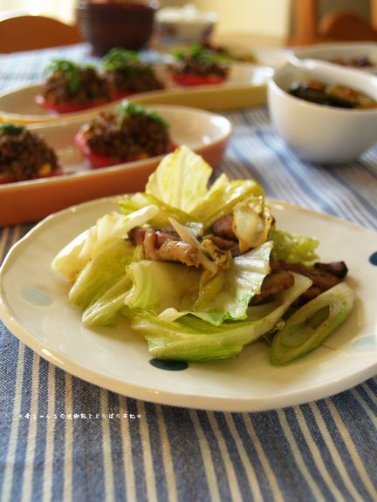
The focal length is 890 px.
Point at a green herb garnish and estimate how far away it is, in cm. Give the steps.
Location: (136, 111)
Edge pixels: (116, 109), (167, 122)
Apparent size = sqrt((167 - 116)^2 + (122 - 109)^2) = 53 px
True size ≈ 4.4 cm
Depth = focal length * true size / apparent size = 890 * 4.4 / 53 = 73.9 cm
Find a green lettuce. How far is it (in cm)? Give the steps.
Location: (209, 335)
Edge pixels: (148, 345), (309, 286)
Apparent size = sqrt((309 - 148)^2 + (345 - 286)^2) = 171 px
True size ≈ 9.4 cm
Depth = focal length * true size / apparent size = 890 * 9.4 / 171 = 48.9 cm
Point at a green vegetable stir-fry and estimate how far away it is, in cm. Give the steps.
Location: (204, 269)
Edge pixels: (76, 238), (351, 306)
Apparent size = sqrt((351 - 76)^2 + (306 - 238)^2) = 283 px
True size ≈ 16.5 cm
Depth = focal length * true size / apparent size = 890 * 16.5 / 283 = 51.9 cm
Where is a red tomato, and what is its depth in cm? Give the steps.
Location: (102, 157)
Edge pixels: (81, 152), (174, 149)
Apparent size = sqrt((174 - 81)^2 + (152 - 149)^2) = 93 px
True size ≈ 7.7 cm
Depth = focal length * true size / apparent size = 890 * 7.7 / 93 = 73.7 cm
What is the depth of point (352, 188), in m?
0.73
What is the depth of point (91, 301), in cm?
51.9
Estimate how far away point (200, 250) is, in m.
0.52
